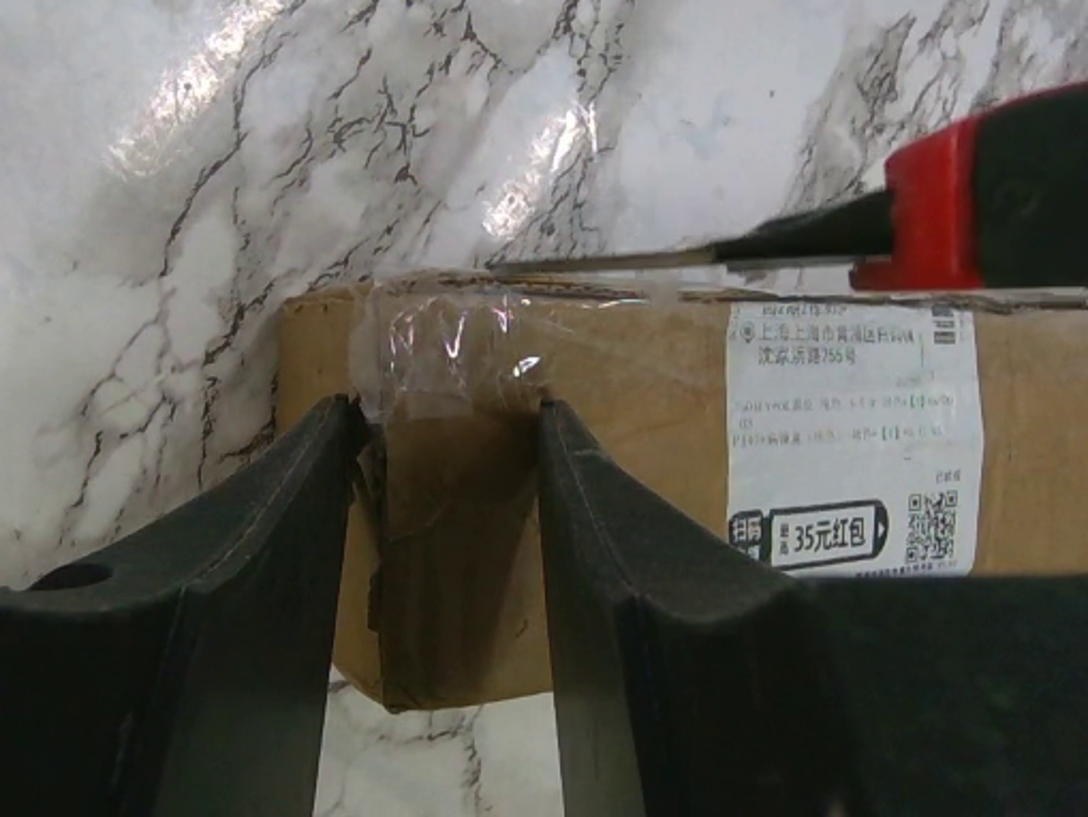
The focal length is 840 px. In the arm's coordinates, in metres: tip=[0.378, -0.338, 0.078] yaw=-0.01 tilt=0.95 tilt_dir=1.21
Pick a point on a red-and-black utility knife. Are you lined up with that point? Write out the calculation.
Red-and-black utility knife: pixel (1035, 191)
Where the gripper would land if it went straight down: (442, 419)
Error right in the image ≈ 0.007 m
Error up in the image ≈ 0.028 m
Image right, in the arm's axes = (cos(yaw), sin(yaw)) = (cos(-0.01), sin(-0.01)) = (1.000, -0.010)
Image up, in the arm's axes = (-sin(yaw), cos(yaw)) = (0.010, 1.000)
Move = error right × image right + error up × image up = 0.007 × (1.000, -0.010) + 0.028 × (0.010, 1.000) = (0.007, 0.028) m
Goal = tip + move = (0.378, -0.338) + (0.007, 0.028) = (0.385, -0.310) m
Distance to move = √(0.007² + 0.028²) = 0.029 m
Lined up (within 0.02 m)? 0.029 ≥ 0.02, so no
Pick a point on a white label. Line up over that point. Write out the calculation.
White label: pixel (853, 401)
Where the gripper would land if it went straight down: (442, 419)
Error right in the image ≈ 0.093 m
Error up in the image ≈ -0.001 m
Image right, in the arm's axes = (cos(yaw), sin(yaw)) = (cos(-0.01), sin(-0.01)) = (1.000, -0.010)
Image up, in the arm's axes = (-sin(yaw), cos(yaw)) = (0.010, 1.000)
Move = error right × image right + error up × image up = 0.093 × (1.000, -0.010) + (-0.001) × (0.010, 1.000) = (0.093, -0.002) m
Goal = tip + move = (0.378, -0.338) + (0.093, -0.002) = (0.471, -0.340) m
Distance to move = √(0.093² + (-0.002)²) = 0.093 m
Lined up already (within 0.02 m)? 0.093 ≥ 0.02, so no
